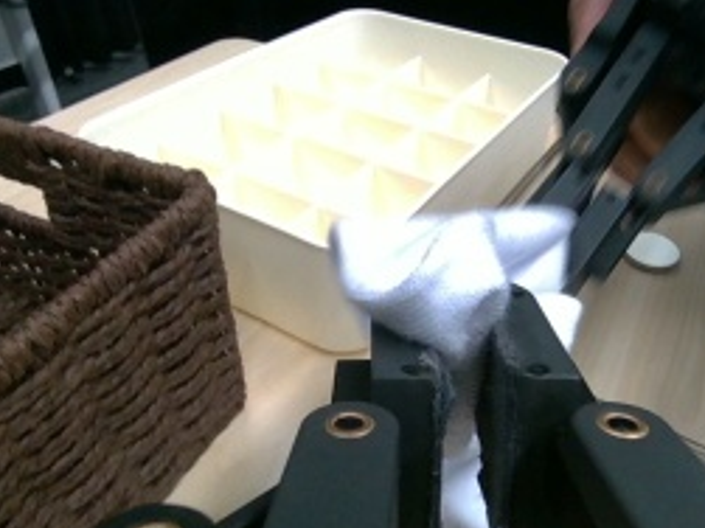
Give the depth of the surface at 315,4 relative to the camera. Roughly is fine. Close to 50 inches.
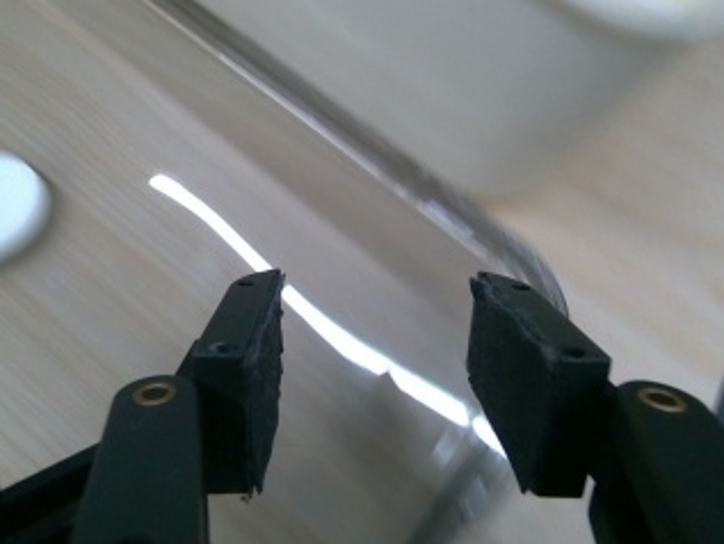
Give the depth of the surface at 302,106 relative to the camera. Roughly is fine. Close to 6 inches.
